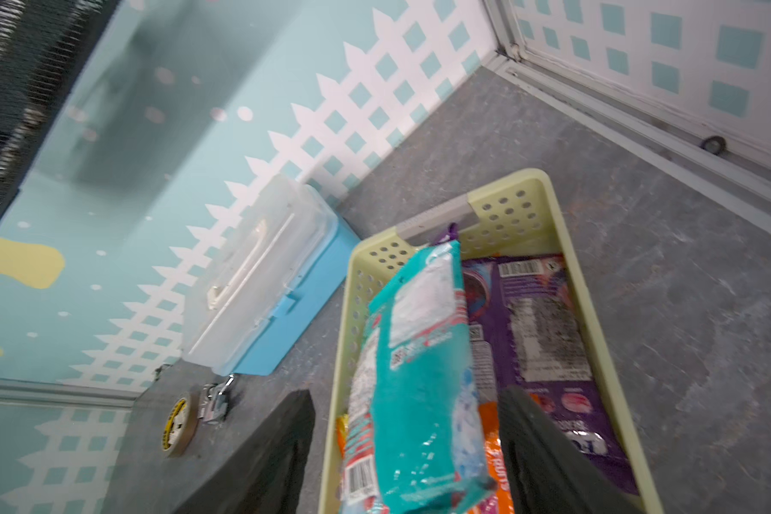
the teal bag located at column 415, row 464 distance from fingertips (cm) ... 7.1
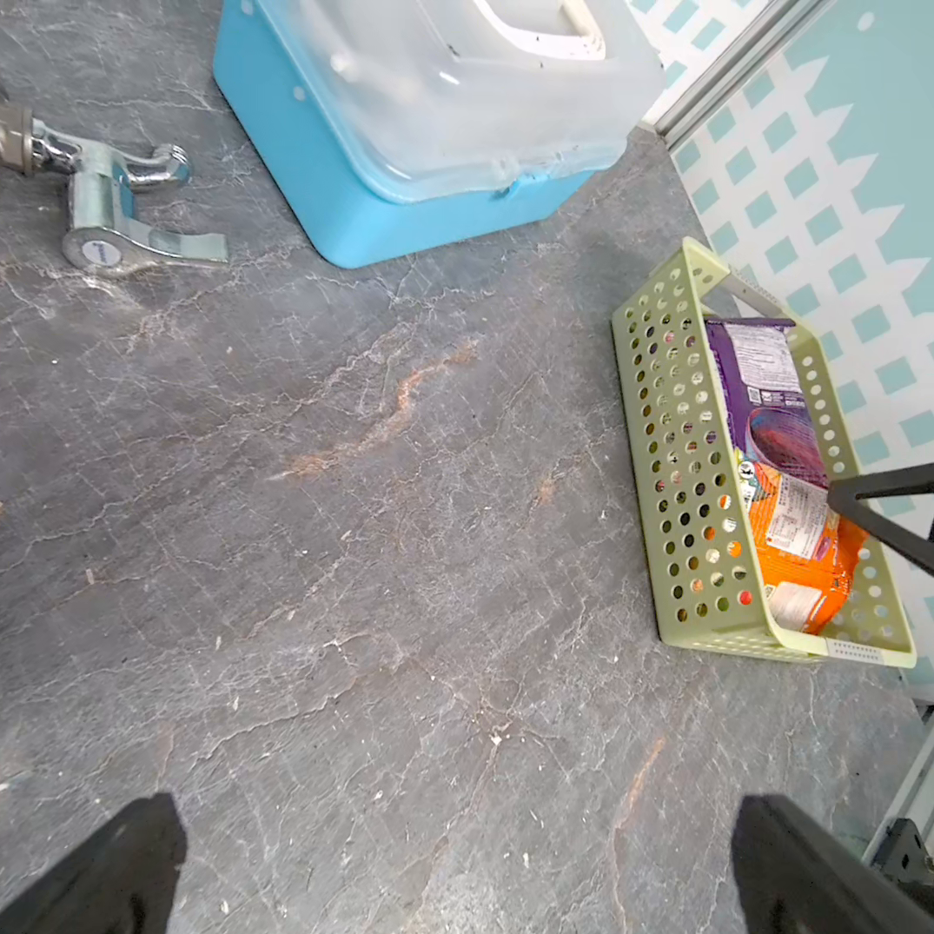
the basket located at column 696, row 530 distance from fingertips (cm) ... 34.0
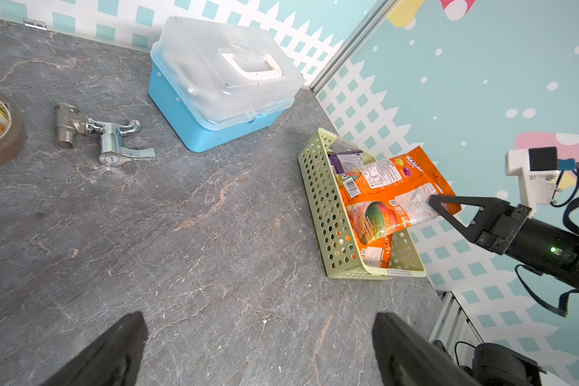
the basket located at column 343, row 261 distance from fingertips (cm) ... 34.8
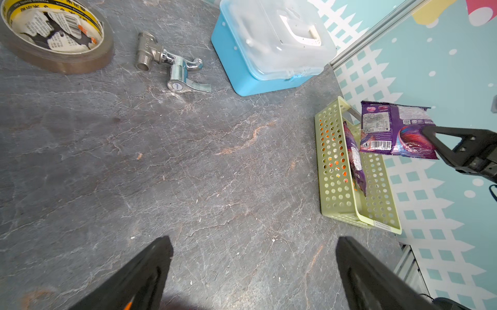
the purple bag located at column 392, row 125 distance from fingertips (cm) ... 43.4
